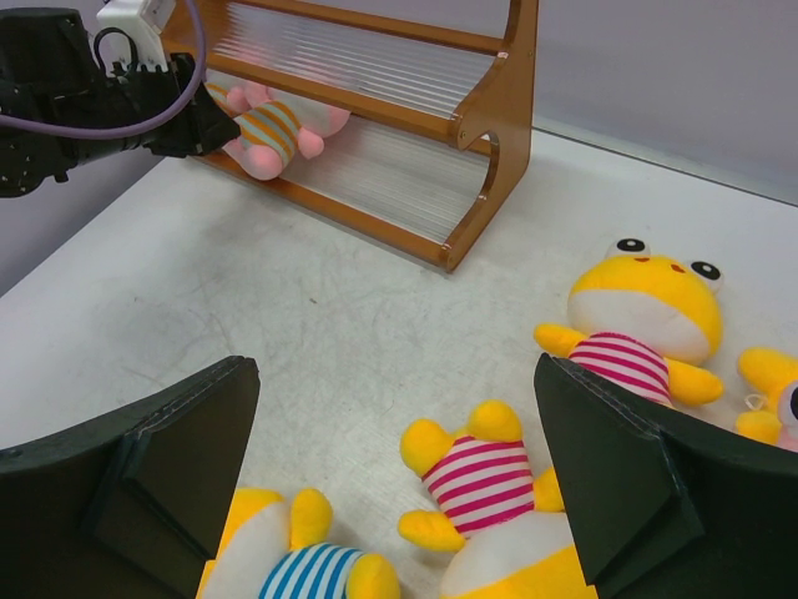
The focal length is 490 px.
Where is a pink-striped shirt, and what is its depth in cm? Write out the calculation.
Position in the image: (480, 486)
Edges: (435, 500), (528, 460)
Apparent span = √((528 - 435)² + (500 - 460)²) = 101 px
True span ≈ 7.6 cm
Depth = focal length · true span / apparent span = 490 · 7.6 / 101 = 36.9 cm
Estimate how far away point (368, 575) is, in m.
0.313
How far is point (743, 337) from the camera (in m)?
0.439
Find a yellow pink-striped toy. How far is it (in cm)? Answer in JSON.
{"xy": [505, 533], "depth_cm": 32.0}
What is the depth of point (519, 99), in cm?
48.9
